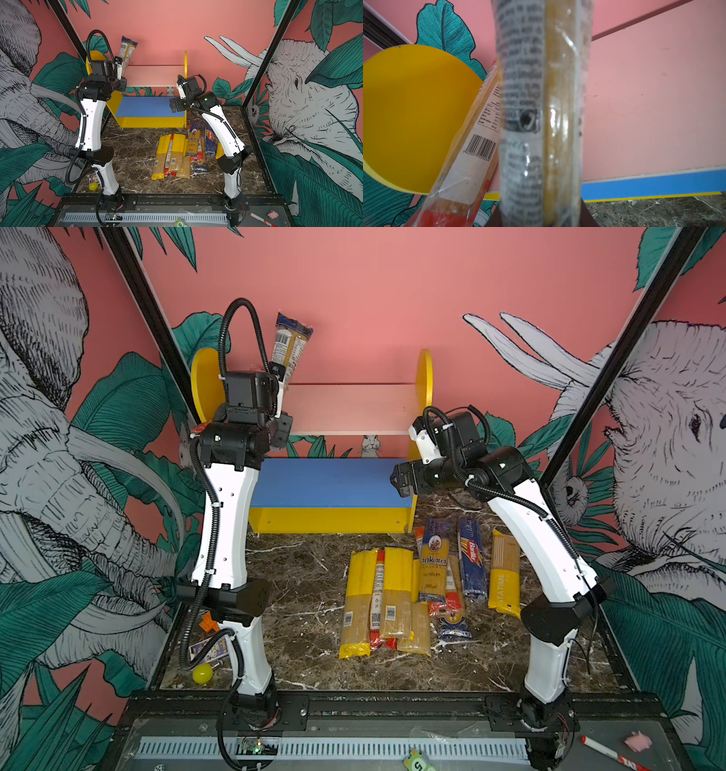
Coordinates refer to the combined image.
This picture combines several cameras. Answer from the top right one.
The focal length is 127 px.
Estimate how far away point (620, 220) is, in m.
0.384
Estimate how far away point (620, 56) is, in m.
0.179
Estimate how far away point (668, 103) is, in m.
0.128
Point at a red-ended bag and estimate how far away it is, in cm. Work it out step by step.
Pixel: (465, 167)
Opposite edges: (452, 146), (495, 169)
Apparent size = √((495 − 452)² + (169 − 146)²) = 49 px
True size ≈ 5.2 cm
Depth = focal length × true size / apparent size = 127 × 5.2 / 49 = 13.5 cm
